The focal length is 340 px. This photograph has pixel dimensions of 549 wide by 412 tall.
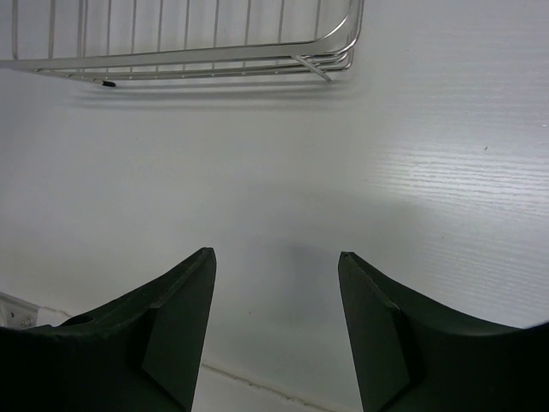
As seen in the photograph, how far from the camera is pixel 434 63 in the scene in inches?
9.73

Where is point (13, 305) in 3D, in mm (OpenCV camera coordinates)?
(-329, 118, 410)

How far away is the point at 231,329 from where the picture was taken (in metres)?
0.31

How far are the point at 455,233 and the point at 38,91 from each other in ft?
1.53

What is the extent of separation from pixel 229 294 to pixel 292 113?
17.2cm

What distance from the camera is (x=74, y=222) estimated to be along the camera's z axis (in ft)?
1.24

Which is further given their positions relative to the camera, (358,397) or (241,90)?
(241,90)

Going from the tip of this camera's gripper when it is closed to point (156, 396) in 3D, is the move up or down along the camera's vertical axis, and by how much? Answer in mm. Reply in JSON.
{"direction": "down", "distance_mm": 23}

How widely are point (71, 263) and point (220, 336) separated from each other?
0.658 feet

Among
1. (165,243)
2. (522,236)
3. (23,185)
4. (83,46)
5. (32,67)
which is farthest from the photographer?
(23,185)

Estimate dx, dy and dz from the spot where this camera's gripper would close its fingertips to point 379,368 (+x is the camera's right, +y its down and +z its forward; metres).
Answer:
(0.029, 0.021, -0.059)

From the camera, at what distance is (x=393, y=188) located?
260mm

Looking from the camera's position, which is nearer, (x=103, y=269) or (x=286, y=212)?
(x=286, y=212)

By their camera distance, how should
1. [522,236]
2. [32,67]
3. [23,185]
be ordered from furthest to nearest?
[23,185] > [32,67] > [522,236]

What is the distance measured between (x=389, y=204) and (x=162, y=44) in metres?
0.26

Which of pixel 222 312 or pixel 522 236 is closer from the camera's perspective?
pixel 522 236

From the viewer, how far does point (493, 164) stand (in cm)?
23.6

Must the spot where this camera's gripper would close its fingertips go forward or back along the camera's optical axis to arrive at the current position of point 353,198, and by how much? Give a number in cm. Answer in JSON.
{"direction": "forward", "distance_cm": 12.2}

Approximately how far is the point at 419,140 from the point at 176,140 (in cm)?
22.0

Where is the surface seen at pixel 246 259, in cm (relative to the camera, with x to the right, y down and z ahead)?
(-3.1, 4.5, 30.5)

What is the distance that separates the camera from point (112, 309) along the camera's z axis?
8.3 centimetres

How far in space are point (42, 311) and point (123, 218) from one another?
16.2 centimetres

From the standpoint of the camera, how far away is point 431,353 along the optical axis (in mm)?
59

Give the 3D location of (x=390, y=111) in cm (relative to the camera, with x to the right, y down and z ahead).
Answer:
(8.5, -7.6, 25.9)

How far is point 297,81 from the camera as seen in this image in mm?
284

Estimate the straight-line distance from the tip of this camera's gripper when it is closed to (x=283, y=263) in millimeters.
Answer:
146

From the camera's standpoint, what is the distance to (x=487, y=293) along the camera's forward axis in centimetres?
24.0
